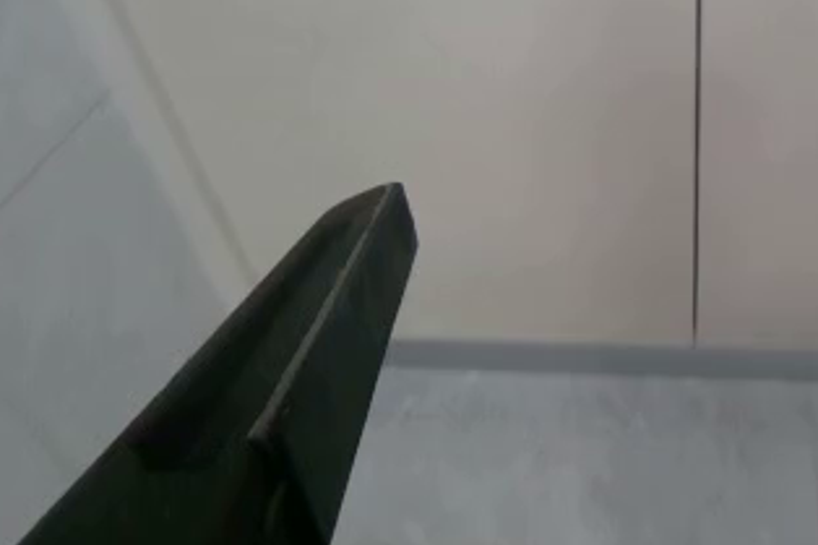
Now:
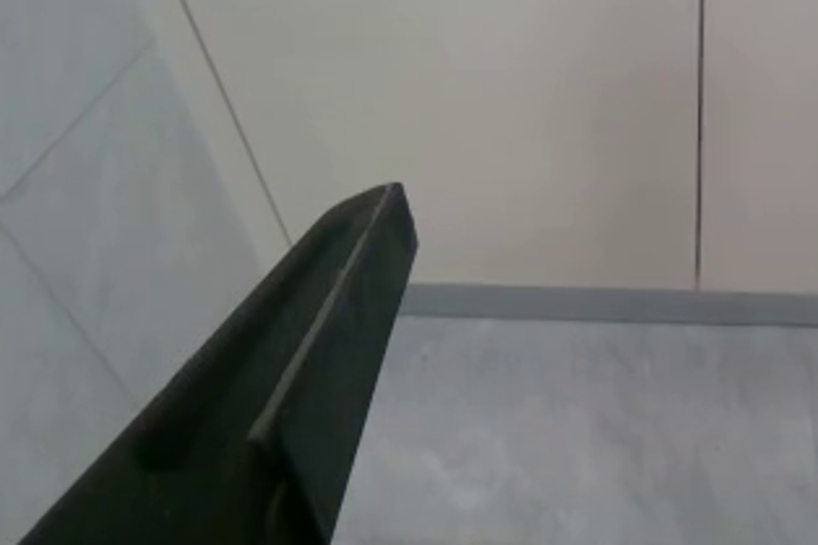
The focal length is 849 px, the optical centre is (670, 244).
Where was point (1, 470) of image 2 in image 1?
out of view
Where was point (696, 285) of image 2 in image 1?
[693, 340]
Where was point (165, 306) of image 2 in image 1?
[120, 378]
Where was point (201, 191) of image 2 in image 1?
[162, 250]
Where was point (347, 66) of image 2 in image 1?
[316, 120]
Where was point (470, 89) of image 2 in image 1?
[449, 144]
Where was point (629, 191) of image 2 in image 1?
[621, 248]
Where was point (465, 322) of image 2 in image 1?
[449, 374]
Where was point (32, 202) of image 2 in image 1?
out of view
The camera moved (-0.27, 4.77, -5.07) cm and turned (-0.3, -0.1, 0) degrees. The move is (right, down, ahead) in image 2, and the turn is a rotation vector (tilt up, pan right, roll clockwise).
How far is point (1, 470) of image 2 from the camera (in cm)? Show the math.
Match in image 1: out of view, so can't triangulate
Depth ≈ 52.3 cm
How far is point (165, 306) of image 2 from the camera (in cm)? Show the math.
Match in image 1: (120, 378)
Lens distortion: too large to triangulate
Depth ≈ 68.2 cm
